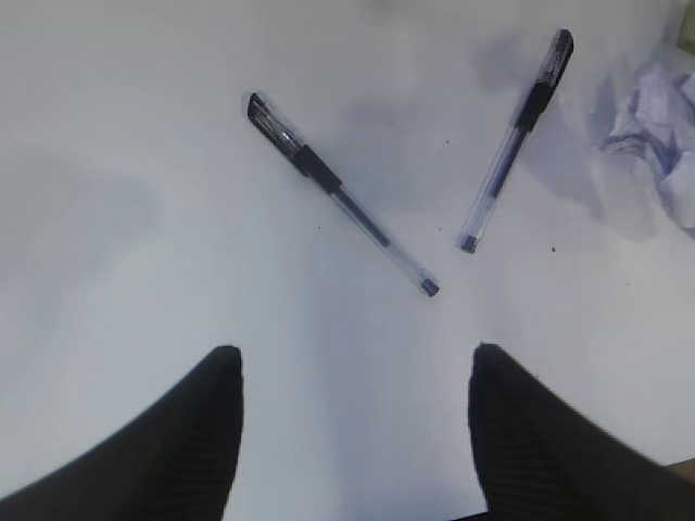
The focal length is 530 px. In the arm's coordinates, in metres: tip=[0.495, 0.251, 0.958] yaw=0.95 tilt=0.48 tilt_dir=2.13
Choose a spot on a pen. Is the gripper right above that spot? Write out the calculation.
Pen: at (268, 119)
Going straight down, the gripper lands at: (290, 321)
Offset right in the image: about -0.014 m
Offset up in the image: about 0.112 m
Image right, in the arm's axes = (cos(yaw), sin(yaw)) = (cos(0.95), sin(0.95)) = (0.582, 0.813)
Image up, in the arm's axes = (-sin(yaw), cos(yaw)) = (-0.813, 0.582)
Move = offset right * image right + offset up * image up = -0.014 * (0.582, 0.813) + 0.112 * (-0.813, 0.582) = (-0.099, 0.054) m
New position = tip + move = (0.495, 0.251) + (-0.099, 0.054) = (0.396, 0.305) m
Distance to move = sqrt((-0.099)^2 + 0.054^2) = 0.113 m
Lined up (within 0.02 m)? 0.113 >= 0.02, so no
